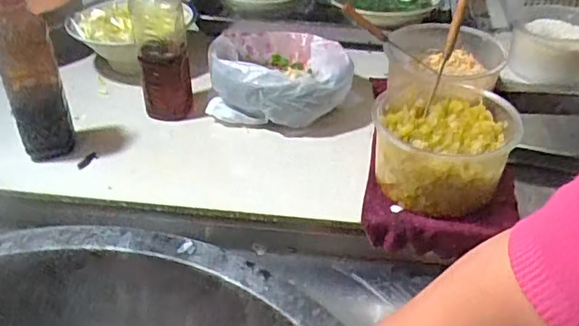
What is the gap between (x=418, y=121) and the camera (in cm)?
64.5

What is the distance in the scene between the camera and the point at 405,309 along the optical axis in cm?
33.1

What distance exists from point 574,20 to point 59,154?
832 mm

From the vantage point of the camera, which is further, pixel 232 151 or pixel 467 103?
pixel 232 151

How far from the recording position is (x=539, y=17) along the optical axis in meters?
0.953

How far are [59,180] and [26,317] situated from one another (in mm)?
182

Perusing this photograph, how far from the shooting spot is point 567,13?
0.965m

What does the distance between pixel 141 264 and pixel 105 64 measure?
411 millimetres

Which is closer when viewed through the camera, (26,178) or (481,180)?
(481,180)

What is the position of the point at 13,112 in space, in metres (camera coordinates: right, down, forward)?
(-0.324, -0.059, 0.659)

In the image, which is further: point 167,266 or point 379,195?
point 379,195

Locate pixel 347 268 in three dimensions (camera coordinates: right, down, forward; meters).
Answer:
(0.066, 0.119, 0.630)

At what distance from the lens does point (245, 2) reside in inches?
35.87

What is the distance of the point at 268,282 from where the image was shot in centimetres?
53.2

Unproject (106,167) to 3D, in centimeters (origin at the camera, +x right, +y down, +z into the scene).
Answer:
(-22.9, 0.6, 70.0)

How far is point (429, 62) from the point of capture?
83.6 cm

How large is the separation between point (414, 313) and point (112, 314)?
0.371 meters

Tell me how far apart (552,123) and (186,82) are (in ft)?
1.805

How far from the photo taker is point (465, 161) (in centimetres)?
55.7

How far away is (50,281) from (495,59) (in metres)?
0.666

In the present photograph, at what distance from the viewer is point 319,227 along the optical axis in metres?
0.622

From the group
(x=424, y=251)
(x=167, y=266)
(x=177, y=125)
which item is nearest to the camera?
(x=167, y=266)

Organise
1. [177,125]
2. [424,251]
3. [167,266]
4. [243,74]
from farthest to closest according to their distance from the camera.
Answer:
[177,125]
[243,74]
[424,251]
[167,266]
